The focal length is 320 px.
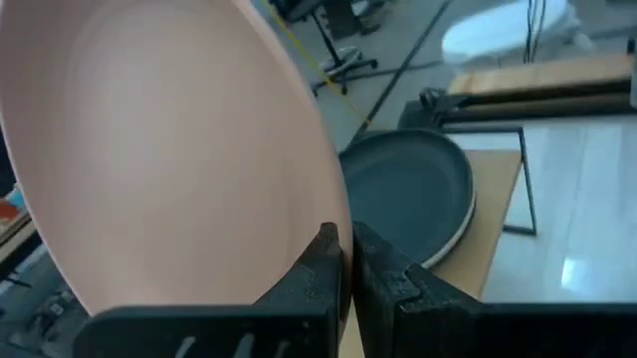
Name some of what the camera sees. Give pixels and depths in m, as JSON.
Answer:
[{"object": "salmon plate", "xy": [170, 149], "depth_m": 0.147}, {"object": "charcoal plate", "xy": [408, 194], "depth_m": 0.334}]

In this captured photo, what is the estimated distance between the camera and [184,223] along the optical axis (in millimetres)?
157

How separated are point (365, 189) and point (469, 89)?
39.4 cm

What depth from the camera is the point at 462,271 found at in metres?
0.267

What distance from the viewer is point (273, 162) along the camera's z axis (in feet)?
0.399

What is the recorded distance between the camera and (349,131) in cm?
234.1

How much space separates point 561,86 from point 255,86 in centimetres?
57.6

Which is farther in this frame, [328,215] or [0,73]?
[0,73]

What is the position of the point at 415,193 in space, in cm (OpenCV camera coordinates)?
(9.6, 1.2, 32.9)

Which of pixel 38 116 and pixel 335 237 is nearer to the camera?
pixel 335 237

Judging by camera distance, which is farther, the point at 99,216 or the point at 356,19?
the point at 356,19

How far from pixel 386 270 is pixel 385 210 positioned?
27.3 cm

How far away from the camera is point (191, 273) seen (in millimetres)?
160

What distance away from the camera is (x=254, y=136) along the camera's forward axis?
121mm

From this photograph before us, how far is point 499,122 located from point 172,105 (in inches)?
22.03

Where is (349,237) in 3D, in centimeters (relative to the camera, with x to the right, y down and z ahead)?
(0.8, 1.5, 8.8)

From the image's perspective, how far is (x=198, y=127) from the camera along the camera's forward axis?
0.442ft

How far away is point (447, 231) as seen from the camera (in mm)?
274
